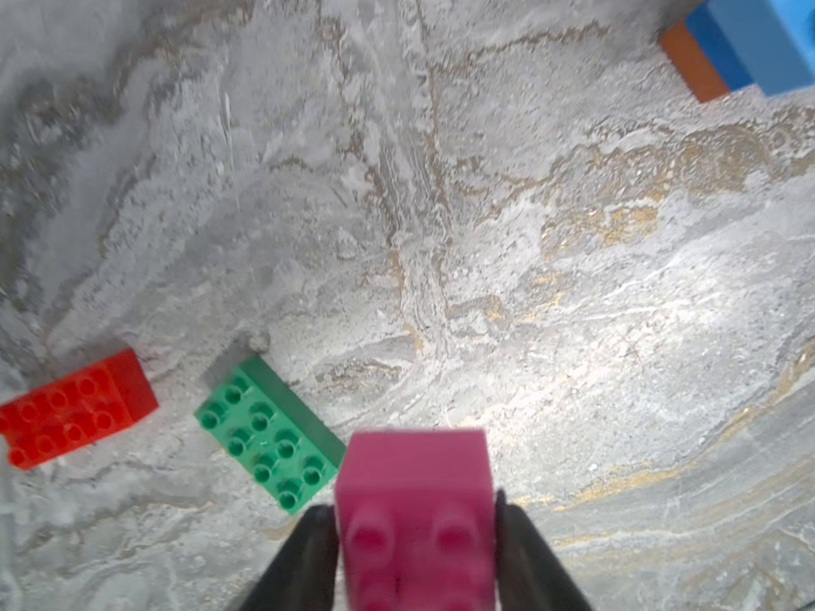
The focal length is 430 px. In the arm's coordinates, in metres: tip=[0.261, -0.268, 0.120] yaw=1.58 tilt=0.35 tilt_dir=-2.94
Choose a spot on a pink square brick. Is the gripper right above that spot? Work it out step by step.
Pink square brick: pixel (415, 502)
Spot straight below the gripper: (418, 532)
Offset right in the picture ≈ 0.001 m
Offset up in the picture ≈ 0.012 m
Picture right, in the arm's axes = (cos(yaw), sin(yaw)) = (cos(1.58), sin(1.58)) = (-0.009, 1.000)
Picture up, in the arm's axes = (-sin(yaw), cos(yaw)) = (-1.000, -0.009)
Move = offset right * picture right + offset up * picture up = 0.001 * (-0.009, 1.000) + 0.012 * (-1.000, -0.009) = (-0.012, 0.001) m
New position = tip + move = (0.261, -0.268) + (-0.012, 0.001) = (0.249, -0.267) m
Length of the move = sqrt((-0.012)^2 + 0.001^2) = 0.012 m
Lined up (within 0.02 m)? 0.012 < 0.02, so yes
